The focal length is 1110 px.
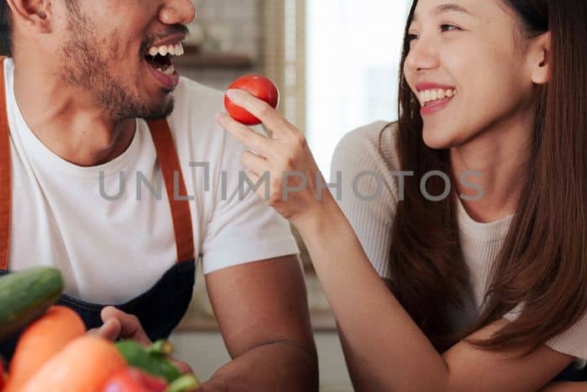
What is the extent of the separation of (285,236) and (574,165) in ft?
1.63

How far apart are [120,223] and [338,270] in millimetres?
484

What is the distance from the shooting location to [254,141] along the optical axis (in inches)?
61.3

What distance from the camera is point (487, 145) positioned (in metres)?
1.91

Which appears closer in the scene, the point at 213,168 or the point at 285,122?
the point at 285,122

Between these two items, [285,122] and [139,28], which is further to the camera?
[139,28]

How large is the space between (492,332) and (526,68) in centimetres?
46

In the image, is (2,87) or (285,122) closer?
(285,122)

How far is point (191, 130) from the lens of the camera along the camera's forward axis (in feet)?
6.47

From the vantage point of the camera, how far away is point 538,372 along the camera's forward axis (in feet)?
5.47

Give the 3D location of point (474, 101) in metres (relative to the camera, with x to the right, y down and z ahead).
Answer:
(0.30, -0.15, 1.82)

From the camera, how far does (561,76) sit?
1.81 metres

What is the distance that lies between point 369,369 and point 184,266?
0.46 metres

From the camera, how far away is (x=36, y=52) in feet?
6.26

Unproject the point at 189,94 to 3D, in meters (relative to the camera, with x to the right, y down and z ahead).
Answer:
(-0.19, -0.18, 2.02)

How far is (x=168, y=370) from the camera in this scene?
3.33 feet

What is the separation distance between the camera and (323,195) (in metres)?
1.57

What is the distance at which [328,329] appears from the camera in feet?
11.3

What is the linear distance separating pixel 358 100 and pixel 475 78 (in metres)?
2.59

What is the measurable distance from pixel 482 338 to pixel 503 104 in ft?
1.36

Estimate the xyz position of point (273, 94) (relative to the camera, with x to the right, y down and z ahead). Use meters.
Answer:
(-0.03, -0.15, 1.66)
